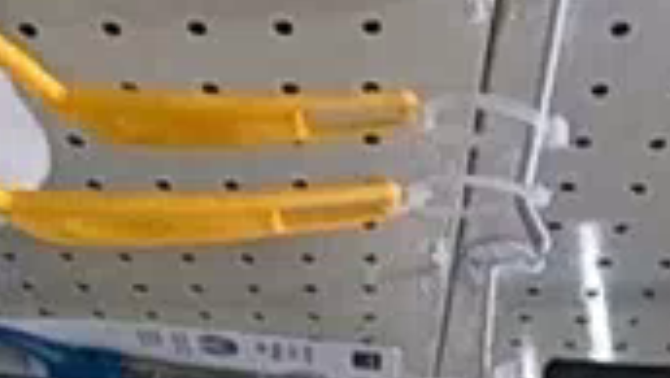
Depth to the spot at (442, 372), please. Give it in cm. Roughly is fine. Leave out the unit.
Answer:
51
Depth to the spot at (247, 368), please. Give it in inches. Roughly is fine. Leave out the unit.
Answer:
14
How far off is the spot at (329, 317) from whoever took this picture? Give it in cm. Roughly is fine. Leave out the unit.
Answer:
46
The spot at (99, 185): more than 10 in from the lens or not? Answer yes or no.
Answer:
yes
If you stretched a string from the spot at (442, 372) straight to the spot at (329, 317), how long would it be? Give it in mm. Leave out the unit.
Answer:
96
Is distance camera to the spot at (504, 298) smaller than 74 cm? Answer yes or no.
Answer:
yes
